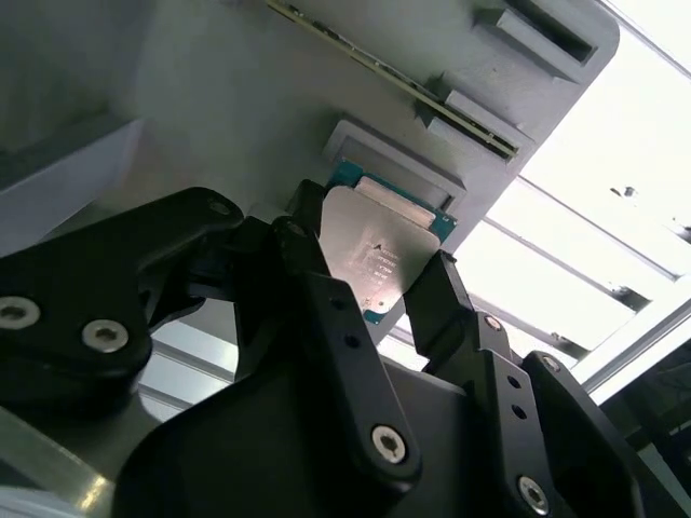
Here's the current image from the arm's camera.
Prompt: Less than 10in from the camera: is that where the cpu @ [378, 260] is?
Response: Yes.

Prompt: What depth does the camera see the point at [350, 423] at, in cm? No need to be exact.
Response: About 6cm.

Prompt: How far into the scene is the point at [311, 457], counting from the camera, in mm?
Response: About 64mm.

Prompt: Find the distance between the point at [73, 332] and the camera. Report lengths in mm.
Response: About 60mm.

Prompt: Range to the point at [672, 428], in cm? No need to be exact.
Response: About 133cm.

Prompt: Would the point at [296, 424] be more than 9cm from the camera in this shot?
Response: No.

